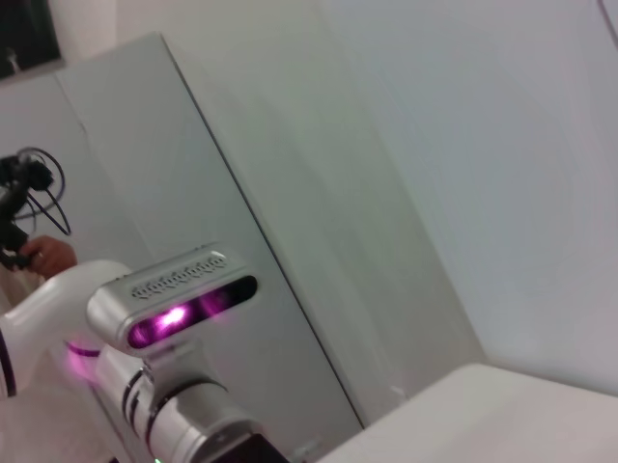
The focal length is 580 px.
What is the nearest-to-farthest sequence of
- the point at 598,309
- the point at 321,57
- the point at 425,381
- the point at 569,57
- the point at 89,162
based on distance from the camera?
1. the point at 569,57
2. the point at 598,309
3. the point at 321,57
4. the point at 425,381
5. the point at 89,162

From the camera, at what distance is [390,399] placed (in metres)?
1.434

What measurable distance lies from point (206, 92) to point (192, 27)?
0.169 metres

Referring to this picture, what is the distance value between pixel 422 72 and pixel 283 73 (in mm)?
482

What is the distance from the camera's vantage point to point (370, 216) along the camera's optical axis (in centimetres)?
107.2

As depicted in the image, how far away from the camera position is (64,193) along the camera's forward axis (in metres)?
1.488

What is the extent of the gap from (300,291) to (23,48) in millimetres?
1739

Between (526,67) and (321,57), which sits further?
(321,57)

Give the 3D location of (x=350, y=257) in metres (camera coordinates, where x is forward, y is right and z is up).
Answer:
(1.225, 0.073, -0.050)

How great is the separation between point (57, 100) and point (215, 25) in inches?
20.61

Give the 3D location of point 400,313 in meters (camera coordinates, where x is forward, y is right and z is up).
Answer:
(1.160, 0.168, -0.160)

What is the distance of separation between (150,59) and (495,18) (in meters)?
1.183

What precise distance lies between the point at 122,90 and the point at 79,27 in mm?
732

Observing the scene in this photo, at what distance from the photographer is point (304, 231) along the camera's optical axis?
1.360m

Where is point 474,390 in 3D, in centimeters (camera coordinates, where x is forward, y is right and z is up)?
(78.4, 21.2, -20.9)

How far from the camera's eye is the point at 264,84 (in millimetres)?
1171

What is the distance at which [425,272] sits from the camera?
3.307 ft

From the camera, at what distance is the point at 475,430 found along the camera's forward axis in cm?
68.6

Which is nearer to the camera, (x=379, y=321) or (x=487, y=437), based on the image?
(x=487, y=437)

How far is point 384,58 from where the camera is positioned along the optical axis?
69.0 centimetres

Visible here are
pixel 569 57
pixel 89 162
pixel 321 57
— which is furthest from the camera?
pixel 89 162

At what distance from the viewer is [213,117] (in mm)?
1487
